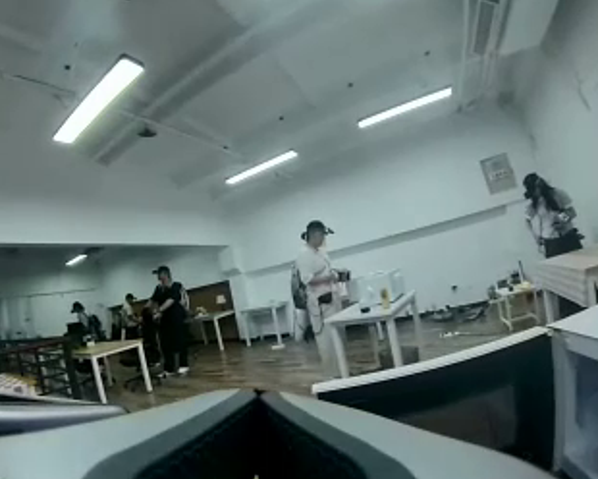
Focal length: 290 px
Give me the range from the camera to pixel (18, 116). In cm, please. 230.3 cm
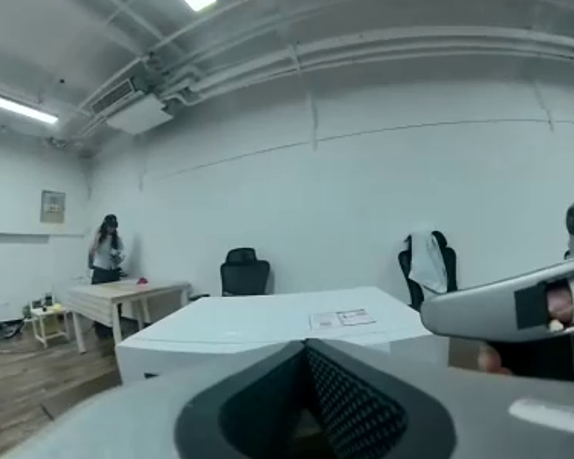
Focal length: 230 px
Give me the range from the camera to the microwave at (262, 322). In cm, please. 35.2 cm
